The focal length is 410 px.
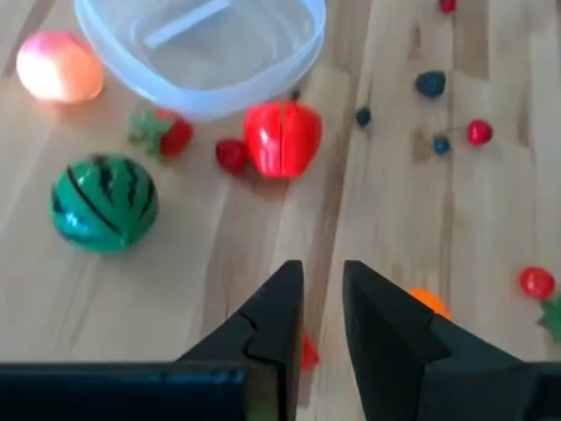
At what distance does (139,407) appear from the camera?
36 mm

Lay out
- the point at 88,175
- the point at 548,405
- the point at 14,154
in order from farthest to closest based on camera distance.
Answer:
the point at 14,154, the point at 88,175, the point at 548,405

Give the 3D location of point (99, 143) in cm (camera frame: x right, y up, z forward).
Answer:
(-13.3, 4.9, 30.5)

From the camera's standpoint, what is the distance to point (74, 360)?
25.6 cm

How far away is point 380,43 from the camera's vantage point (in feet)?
1.287

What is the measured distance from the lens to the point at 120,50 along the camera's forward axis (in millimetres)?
327

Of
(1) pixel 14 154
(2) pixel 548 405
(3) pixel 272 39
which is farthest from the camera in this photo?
(3) pixel 272 39

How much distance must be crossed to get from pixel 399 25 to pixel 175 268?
0.319 m

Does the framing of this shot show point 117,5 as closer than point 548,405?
No

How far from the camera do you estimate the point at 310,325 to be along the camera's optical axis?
0.943ft

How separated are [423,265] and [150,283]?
20.5cm

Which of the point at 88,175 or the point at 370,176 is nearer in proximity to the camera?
the point at 88,175

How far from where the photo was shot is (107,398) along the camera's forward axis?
0.036 meters

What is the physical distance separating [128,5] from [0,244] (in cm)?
21.9

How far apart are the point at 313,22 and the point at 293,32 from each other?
0.025 meters

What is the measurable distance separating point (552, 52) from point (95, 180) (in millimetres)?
479

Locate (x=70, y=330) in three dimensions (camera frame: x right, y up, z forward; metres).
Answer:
(-0.131, -0.075, 0.259)

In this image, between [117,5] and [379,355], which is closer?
[379,355]

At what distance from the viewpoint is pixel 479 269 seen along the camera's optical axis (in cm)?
32.7

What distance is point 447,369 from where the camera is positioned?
54 millimetres

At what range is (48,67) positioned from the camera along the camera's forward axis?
0.279m

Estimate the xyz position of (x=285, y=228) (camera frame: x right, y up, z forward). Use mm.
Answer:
(4, -14, 309)

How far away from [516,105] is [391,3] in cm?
16.3
